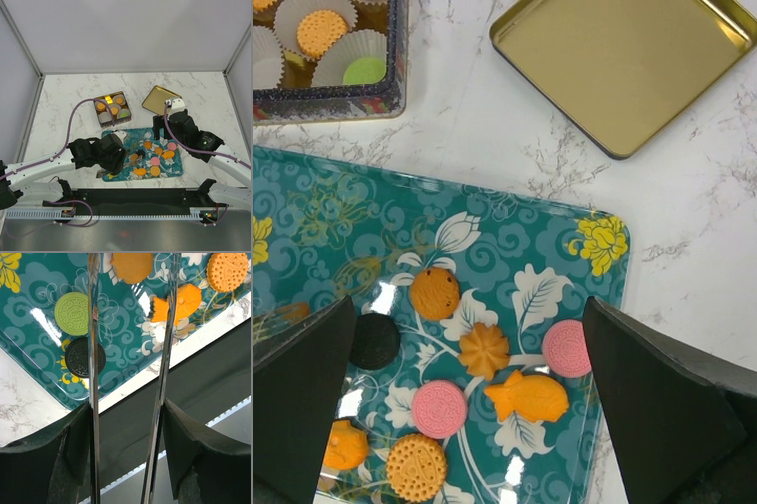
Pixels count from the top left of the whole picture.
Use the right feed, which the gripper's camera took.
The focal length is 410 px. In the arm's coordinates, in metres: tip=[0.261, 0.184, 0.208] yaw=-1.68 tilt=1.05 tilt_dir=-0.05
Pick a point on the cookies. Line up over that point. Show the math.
Cookies: at (440, 407)
Spot straight below the gripper: (492, 321)
Gap right in the image: about -0.042 m
Gap up in the image: about -0.068 m
Image right, in the arm's axes = (cos(yaw), sin(yaw)) = (cos(-1.68), sin(-1.68)) = (-0.109, -0.994)
Image up, in the arm's axes = (-sin(yaw), cos(yaw)) = (0.994, -0.109)
Move = gap right * image right + gap up * image up = -0.042 * (-0.109, -0.994) + (-0.068) * (0.994, -0.109) = (-0.063, 0.049) m
Goal = tip + move = (0.261, 0.184) + (-0.063, 0.049) = (0.198, 0.233) m
Distance to move = sqrt((-0.063)^2 + 0.049^2) = 0.080 m
Lined up before the move (within 0.02 m)? 0.080 >= 0.02, so no
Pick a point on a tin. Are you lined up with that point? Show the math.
Tin: at (295, 105)
Spot straight below the gripper: (492, 321)
Gap right in the image: about -0.166 m
Gap up in the image: about 0.183 m
Image right, in the arm's axes = (cos(yaw), sin(yaw)) = (cos(-1.68), sin(-1.68)) = (-0.109, -0.994)
Image up, in the arm's axes = (-sin(yaw), cos(yaw)) = (0.994, -0.109)
Move = gap right * image right + gap up * image up = -0.166 * (-0.109, -0.994) + 0.183 * (0.994, -0.109) = (0.200, 0.145) m
Goal = tip + move = (0.261, 0.184) + (0.200, 0.145) = (0.461, 0.329) m
Distance to move = sqrt(0.200^2 + 0.145^2) = 0.247 m
Lined up (within 0.02 m)? 0.247 >= 0.02, so no
